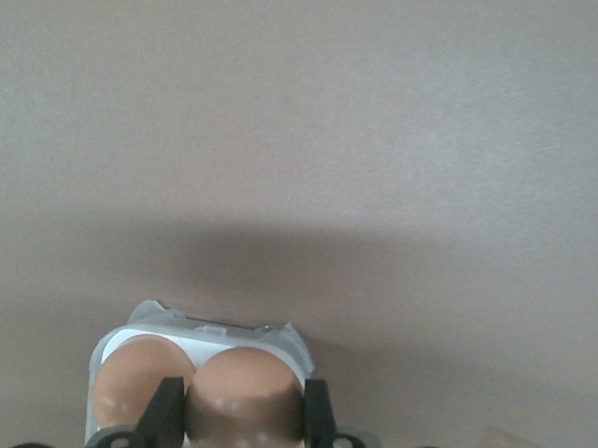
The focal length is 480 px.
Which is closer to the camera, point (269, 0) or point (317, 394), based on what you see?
point (317, 394)

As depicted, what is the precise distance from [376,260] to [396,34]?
10.6cm

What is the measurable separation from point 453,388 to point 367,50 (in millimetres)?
165

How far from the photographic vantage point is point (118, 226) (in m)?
0.246

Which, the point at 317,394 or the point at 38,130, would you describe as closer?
the point at 317,394

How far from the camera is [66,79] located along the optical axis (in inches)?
9.68

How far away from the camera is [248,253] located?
23.8 cm

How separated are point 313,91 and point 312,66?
1.2cm

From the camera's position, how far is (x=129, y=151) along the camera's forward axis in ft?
0.799

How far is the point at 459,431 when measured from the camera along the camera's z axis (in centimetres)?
22.8

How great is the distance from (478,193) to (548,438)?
0.120 metres

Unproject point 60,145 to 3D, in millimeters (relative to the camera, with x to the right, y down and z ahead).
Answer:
(-127, -42, 248)

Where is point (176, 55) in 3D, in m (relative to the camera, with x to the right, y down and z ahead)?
(-0.062, -0.084, 0.238)

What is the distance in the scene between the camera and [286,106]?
0.761 ft

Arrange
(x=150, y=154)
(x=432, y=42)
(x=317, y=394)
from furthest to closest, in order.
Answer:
(x=150, y=154)
(x=432, y=42)
(x=317, y=394)

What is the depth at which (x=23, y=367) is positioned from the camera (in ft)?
0.845

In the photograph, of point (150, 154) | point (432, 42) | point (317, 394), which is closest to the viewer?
point (317, 394)

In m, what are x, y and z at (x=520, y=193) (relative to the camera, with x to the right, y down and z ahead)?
(0.100, -0.014, 0.220)

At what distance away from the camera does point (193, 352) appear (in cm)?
21.1

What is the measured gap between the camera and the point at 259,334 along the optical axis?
22.8cm

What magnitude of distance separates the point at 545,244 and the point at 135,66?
0.710ft

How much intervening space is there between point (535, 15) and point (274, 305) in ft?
0.585

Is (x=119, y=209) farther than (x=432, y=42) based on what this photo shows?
Yes
